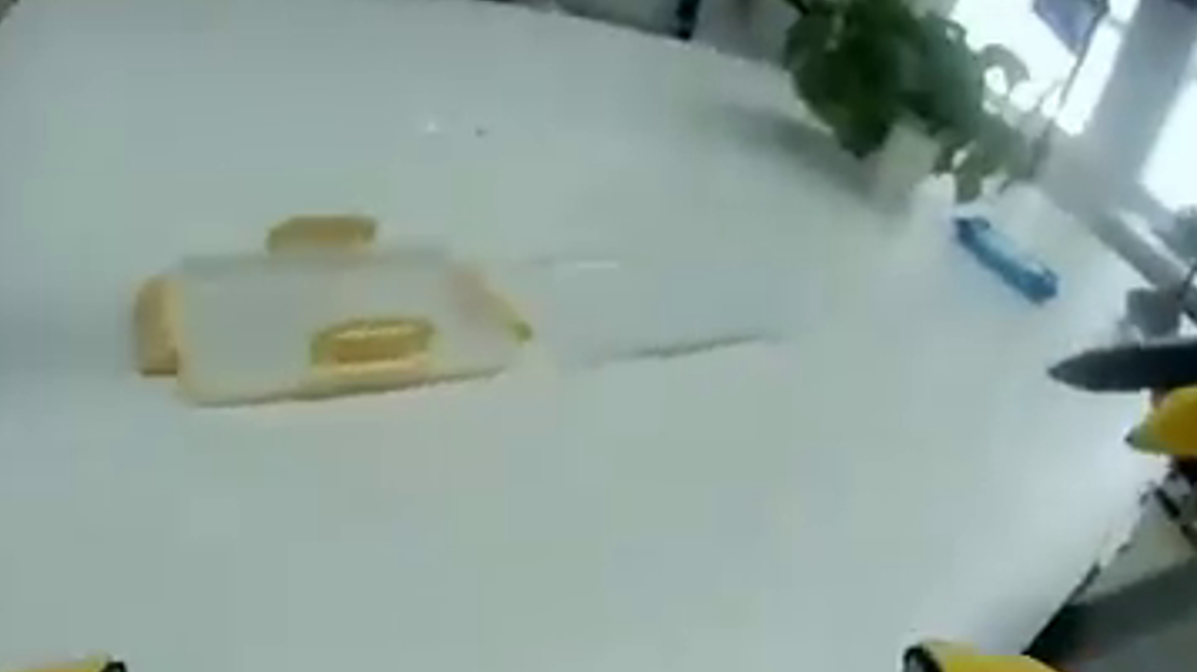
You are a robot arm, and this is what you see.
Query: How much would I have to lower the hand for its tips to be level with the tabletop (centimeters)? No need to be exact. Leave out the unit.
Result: 12
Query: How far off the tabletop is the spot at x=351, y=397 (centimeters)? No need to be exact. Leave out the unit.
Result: 0
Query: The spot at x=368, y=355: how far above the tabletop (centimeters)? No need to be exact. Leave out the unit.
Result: 2
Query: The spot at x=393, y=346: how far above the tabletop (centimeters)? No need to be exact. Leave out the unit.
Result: 2
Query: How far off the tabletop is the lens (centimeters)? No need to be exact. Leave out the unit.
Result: 23
